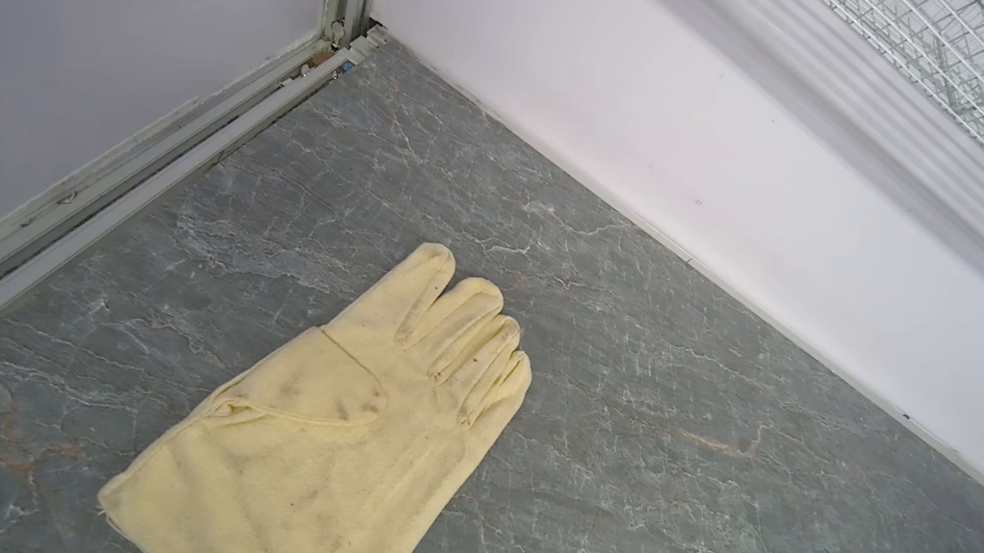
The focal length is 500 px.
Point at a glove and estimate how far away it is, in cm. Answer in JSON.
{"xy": [314, 437], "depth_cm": 28.8}
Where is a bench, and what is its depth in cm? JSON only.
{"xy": [605, 415], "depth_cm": 40.2}
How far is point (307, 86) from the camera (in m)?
0.416
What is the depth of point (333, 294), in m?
0.341
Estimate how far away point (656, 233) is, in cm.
55.1
